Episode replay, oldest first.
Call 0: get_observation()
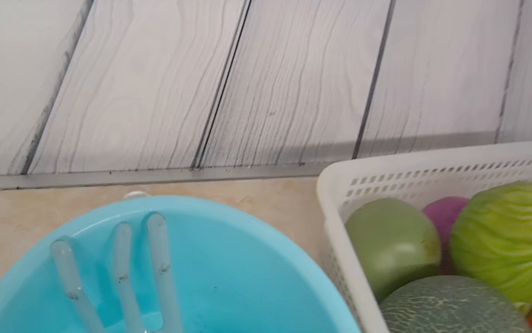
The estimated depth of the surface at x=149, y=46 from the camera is 35.4 centimetres.
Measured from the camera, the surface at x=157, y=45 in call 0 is 35.7 centimetres away.
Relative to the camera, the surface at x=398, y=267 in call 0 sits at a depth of 36.4 centimetres.
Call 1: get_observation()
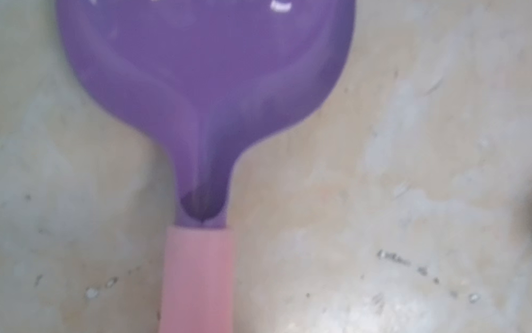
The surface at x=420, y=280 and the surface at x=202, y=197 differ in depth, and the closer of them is the surface at x=202, y=197.
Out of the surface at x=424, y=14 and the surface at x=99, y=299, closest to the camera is the surface at x=99, y=299.
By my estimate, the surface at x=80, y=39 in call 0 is 32.8 centimetres from the camera.
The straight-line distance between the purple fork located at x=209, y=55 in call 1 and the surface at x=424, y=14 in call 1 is 5.6 centimetres.
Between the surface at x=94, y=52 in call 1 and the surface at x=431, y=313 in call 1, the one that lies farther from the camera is the surface at x=431, y=313 in call 1.
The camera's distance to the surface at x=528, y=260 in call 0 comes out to 33.0 centimetres.
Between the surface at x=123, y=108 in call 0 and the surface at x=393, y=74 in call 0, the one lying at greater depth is the surface at x=393, y=74 in call 0.
